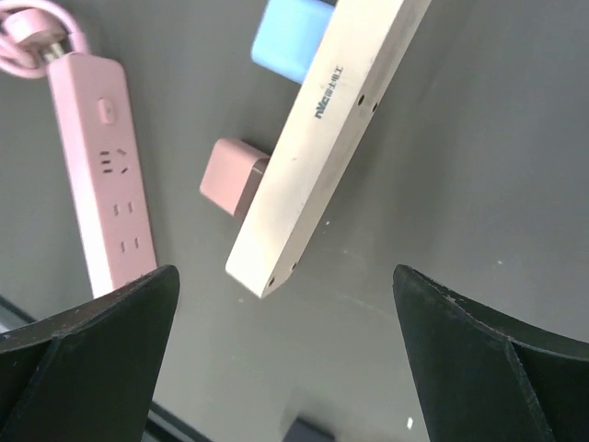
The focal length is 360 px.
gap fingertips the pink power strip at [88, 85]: 20.3 centimetres.
